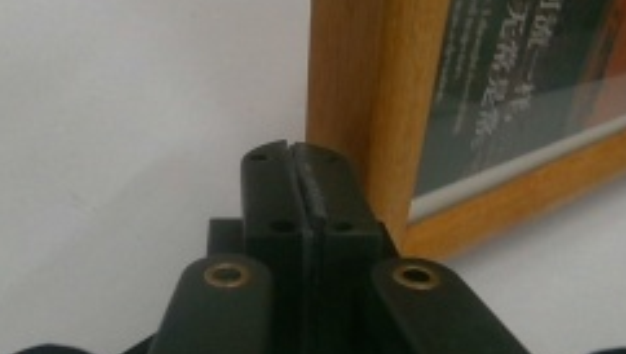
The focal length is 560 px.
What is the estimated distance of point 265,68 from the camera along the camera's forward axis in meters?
0.161

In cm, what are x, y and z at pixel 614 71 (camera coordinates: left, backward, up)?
(-7.0, -14.1, 2.5)

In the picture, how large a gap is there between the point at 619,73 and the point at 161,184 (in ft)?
0.369

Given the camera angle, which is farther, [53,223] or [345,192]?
[53,223]

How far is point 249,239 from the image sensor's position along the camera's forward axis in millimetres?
79

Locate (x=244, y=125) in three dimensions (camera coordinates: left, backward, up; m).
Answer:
(0.018, -0.148, 0.013)

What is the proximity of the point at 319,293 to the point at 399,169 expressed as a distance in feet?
0.091

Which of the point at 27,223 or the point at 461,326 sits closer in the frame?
the point at 461,326

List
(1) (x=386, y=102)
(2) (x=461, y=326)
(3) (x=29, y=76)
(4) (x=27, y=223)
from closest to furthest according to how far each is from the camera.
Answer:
(2) (x=461, y=326) < (1) (x=386, y=102) < (4) (x=27, y=223) < (3) (x=29, y=76)

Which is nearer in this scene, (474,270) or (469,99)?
(469,99)

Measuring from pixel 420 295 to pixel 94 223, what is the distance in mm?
80

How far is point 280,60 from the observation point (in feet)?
0.537

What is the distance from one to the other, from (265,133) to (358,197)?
0.065 meters

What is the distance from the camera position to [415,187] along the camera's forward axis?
109 millimetres

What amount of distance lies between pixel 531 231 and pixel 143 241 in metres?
0.102

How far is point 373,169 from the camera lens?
0.097 metres

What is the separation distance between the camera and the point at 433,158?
0.109 metres

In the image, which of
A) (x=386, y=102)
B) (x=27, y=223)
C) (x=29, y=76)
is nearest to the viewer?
(x=386, y=102)

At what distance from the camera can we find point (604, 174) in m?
0.154

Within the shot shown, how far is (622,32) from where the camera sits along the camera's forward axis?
0.442 feet

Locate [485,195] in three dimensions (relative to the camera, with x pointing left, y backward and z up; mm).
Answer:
(-37, -128, -4)

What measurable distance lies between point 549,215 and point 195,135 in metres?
0.099

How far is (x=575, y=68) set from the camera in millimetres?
133
